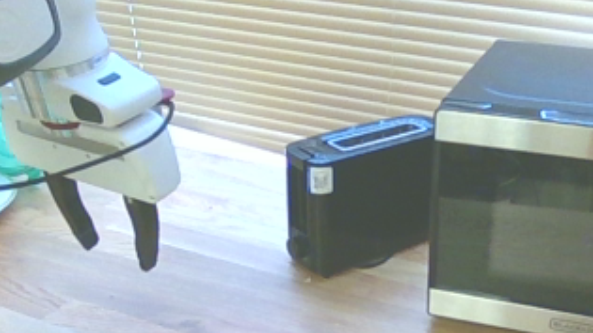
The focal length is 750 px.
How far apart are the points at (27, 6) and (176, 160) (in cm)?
17.4
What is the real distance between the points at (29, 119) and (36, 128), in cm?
1.1
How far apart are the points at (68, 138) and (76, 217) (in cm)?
10.7
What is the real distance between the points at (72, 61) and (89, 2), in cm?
5.0
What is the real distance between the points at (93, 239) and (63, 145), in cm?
13.2
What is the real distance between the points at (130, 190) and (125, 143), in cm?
5.8
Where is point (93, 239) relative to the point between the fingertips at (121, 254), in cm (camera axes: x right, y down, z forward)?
-3.5, -1.6, 1.4
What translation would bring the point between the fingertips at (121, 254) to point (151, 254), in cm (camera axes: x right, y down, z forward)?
4.2, 0.1, -3.1
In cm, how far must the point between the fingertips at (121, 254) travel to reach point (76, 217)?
5.8
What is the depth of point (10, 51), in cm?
54.1
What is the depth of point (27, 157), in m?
0.73
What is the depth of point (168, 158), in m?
0.66
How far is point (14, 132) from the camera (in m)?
0.72
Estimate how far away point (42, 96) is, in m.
0.63
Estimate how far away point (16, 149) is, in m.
0.73
